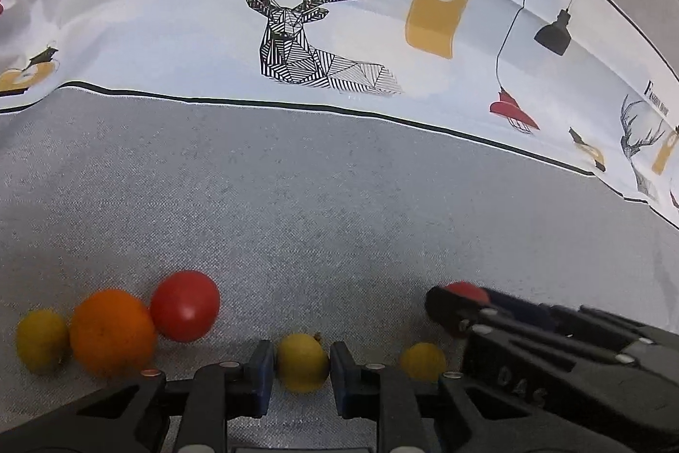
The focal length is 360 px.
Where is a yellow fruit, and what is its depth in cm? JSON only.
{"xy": [302, 372], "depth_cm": 13.8}
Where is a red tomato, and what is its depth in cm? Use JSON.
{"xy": [185, 304], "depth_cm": 14.5}
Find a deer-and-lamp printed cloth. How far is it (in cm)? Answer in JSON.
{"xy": [314, 36], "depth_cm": 28.0}
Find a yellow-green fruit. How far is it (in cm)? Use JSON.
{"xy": [42, 340], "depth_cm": 12.0}
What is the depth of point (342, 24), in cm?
29.0
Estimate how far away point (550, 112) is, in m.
0.356
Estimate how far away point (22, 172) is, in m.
0.160
